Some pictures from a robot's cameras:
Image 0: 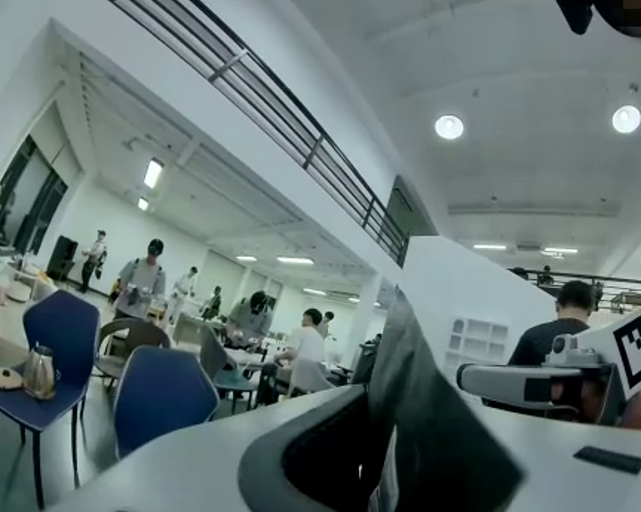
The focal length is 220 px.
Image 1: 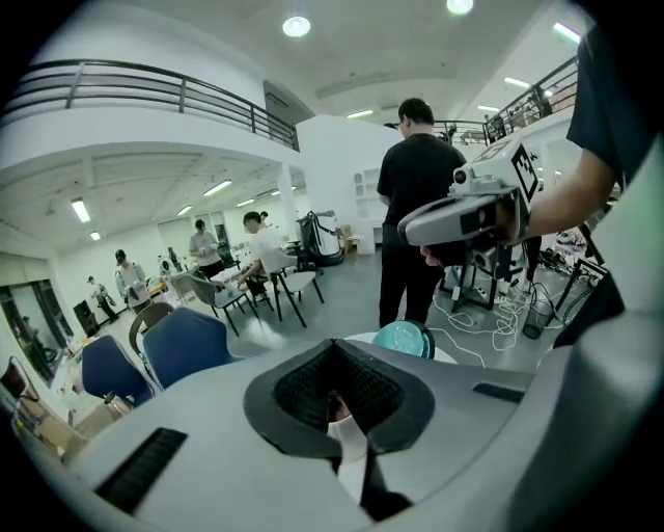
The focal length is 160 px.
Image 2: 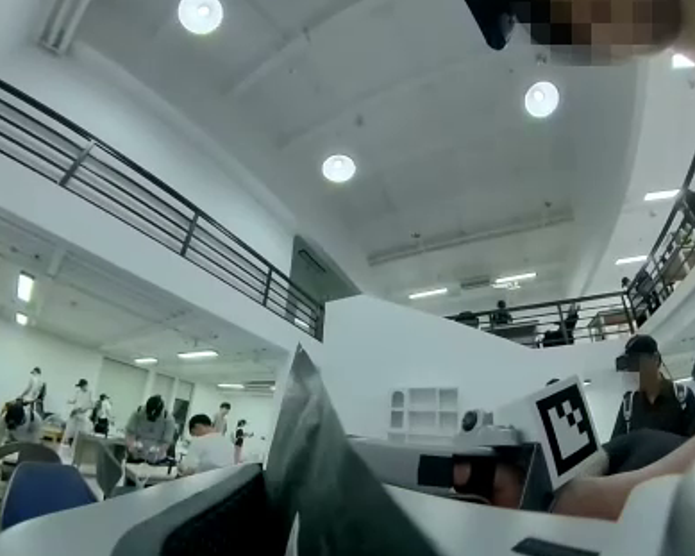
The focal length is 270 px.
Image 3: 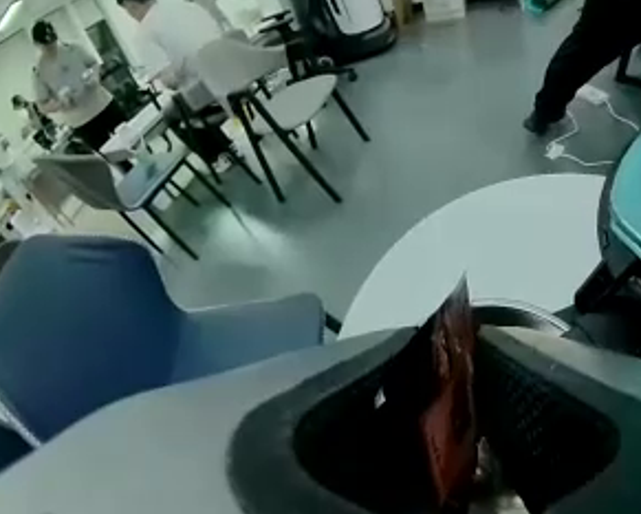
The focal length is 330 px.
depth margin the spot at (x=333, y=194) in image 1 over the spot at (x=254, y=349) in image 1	2.57 m
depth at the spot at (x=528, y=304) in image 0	2.93 m
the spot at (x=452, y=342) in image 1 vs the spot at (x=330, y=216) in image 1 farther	the spot at (x=330, y=216) in image 1
